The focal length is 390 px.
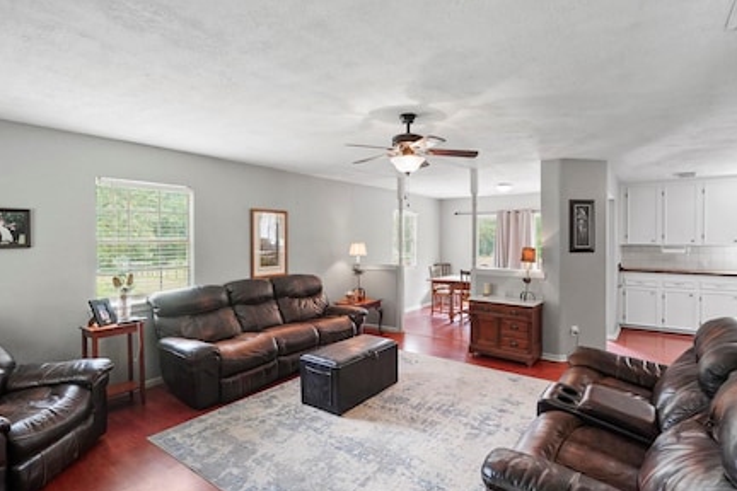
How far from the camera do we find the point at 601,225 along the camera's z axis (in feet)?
15.6

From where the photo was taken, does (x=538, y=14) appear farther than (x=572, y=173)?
No

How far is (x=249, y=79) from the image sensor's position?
93.7 inches

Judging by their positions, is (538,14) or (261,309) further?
(261,309)

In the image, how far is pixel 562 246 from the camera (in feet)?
15.8

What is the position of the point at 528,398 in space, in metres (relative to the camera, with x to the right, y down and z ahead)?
(1.56, 1.47, 3.74)

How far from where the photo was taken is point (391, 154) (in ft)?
9.96

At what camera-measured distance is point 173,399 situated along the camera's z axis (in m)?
3.92

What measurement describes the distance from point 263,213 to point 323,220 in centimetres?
118

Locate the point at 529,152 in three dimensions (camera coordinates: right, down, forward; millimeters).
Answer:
(1853, -1070, 4343)

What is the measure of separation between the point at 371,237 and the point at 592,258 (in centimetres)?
384

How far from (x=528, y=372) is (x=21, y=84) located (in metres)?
5.17

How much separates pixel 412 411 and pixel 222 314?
7.92 ft

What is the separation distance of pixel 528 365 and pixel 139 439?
4.07m

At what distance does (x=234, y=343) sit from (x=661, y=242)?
6714 millimetres

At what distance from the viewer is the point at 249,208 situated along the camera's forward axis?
210 inches

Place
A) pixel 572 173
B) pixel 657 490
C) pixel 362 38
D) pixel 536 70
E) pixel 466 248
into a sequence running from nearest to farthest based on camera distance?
pixel 657 490 < pixel 362 38 < pixel 536 70 < pixel 572 173 < pixel 466 248

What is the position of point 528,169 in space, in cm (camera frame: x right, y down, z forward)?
(227, -108, 538)

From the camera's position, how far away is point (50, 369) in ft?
9.90

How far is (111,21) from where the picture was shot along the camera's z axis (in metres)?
1.76

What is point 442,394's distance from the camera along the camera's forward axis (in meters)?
3.83

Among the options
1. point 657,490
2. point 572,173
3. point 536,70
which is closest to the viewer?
point 657,490

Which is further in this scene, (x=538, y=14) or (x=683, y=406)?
(x=683, y=406)
